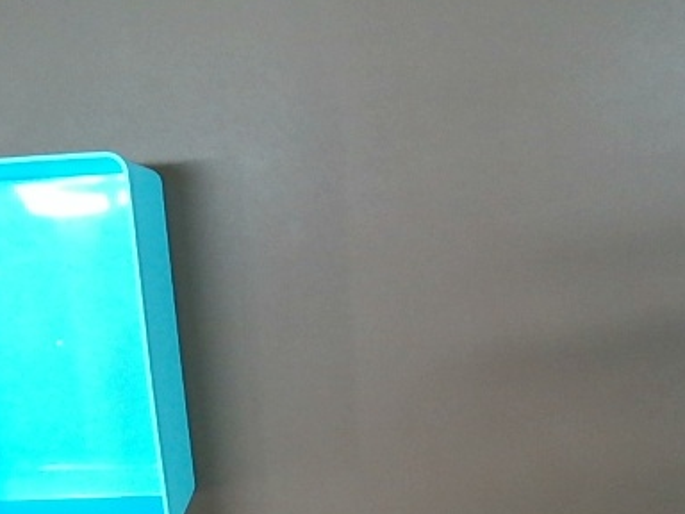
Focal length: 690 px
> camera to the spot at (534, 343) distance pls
Roughly 0.605 m.
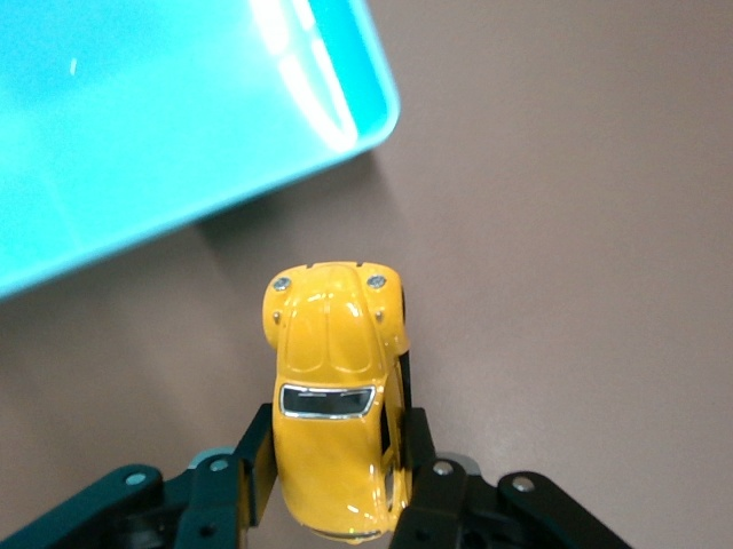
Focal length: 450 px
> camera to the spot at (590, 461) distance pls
Roughly 0.329 m.
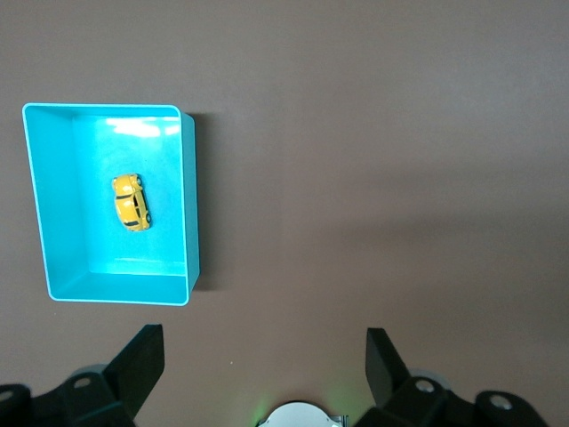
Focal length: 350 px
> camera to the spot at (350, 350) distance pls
Roughly 0.692 m.
